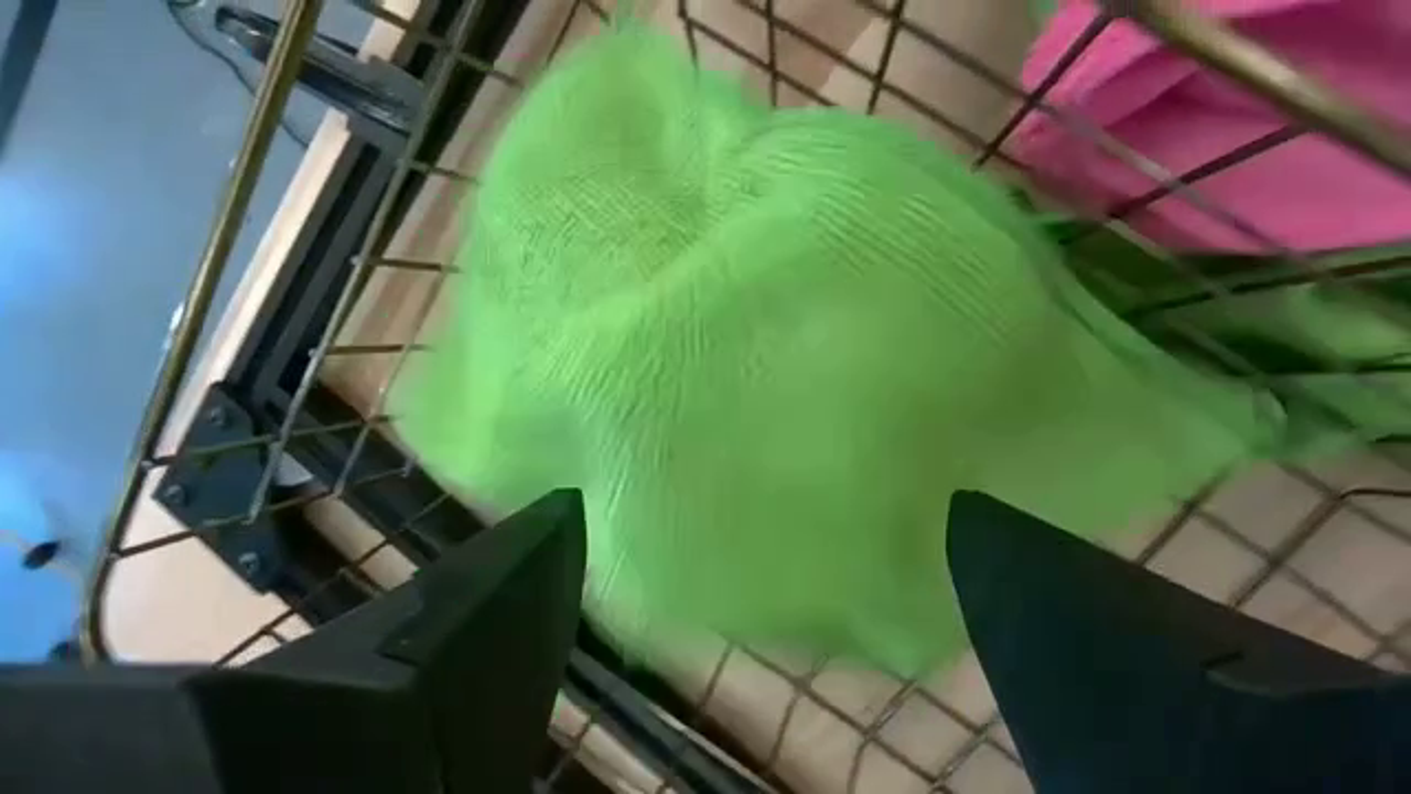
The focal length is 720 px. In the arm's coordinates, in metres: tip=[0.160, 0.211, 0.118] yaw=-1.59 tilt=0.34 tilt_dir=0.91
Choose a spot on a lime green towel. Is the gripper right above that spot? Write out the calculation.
Lime green towel: at (796, 378)
Where the gripper would land: (816, 462)
Gap right in the image ≈ -0.003 m
Gap up in the image ≈ 0.018 m
Image right, in the arm's axes = (cos(yaw), sin(yaw)) = (cos(-1.59), sin(-1.59)) = (-0.019, -1.000)
Image up, in the arm's axes = (-sin(yaw), cos(yaw)) = (1.000, -0.019)
Move = gap right × image right + gap up × image up = -0.003 × (-0.019, -1.000) + 0.018 × (1.000, -0.019) = (0.018, 0.003) m
New position = tip + move = (0.160, 0.211) + (0.018, 0.003) = (0.178, 0.214) m
Length of the move = √(0.018² + 0.003²) = 0.018 m
Lined up (within 0.02 m)? 0.018 < 0.02, so yes
